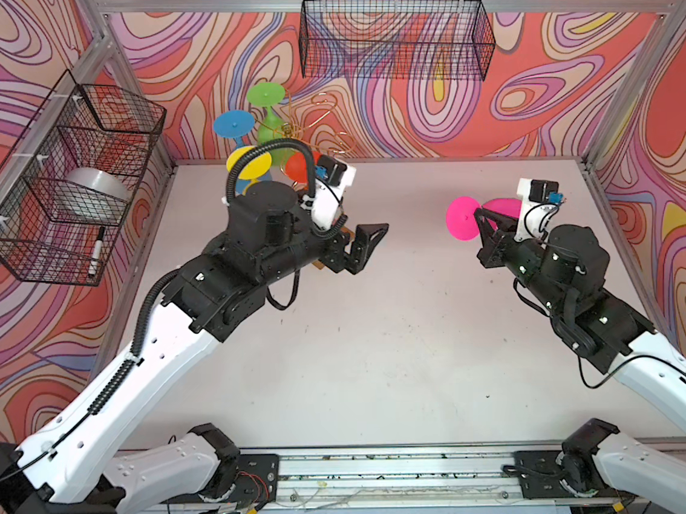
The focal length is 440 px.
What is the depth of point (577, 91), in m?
1.129
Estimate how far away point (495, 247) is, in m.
0.634
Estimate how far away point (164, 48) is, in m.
1.013
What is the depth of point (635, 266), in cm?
107.9
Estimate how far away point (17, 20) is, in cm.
73.2
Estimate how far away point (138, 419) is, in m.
0.427
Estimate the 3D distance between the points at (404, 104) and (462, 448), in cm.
78.6
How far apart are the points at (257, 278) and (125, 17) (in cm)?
78.3
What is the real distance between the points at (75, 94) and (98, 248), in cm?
29.9
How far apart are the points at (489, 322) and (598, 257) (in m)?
0.461
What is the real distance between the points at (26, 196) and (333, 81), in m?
0.674
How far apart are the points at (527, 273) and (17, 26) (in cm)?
89.6
